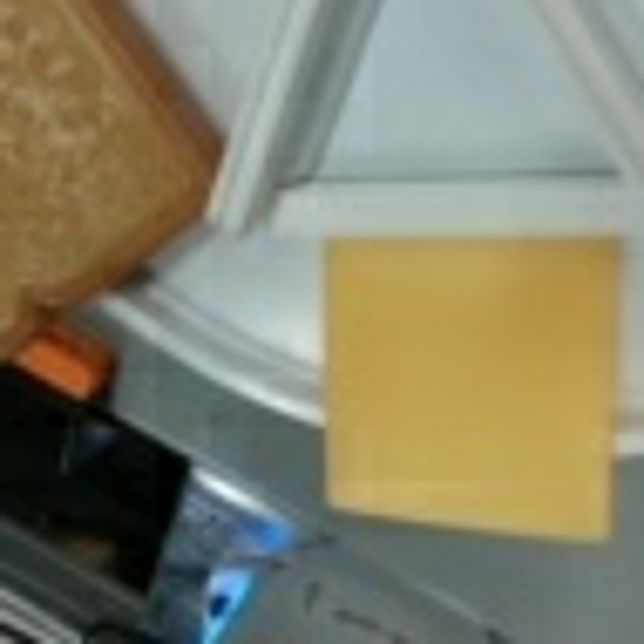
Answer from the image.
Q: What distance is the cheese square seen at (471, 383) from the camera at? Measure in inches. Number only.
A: 8.4
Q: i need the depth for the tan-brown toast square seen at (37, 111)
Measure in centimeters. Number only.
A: 22.1
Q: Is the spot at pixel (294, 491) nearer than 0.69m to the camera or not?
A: Yep.
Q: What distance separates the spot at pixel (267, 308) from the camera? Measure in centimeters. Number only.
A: 24.0
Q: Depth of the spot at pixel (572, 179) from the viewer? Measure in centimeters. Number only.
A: 19.4
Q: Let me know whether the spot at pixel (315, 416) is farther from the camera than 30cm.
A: Nope.
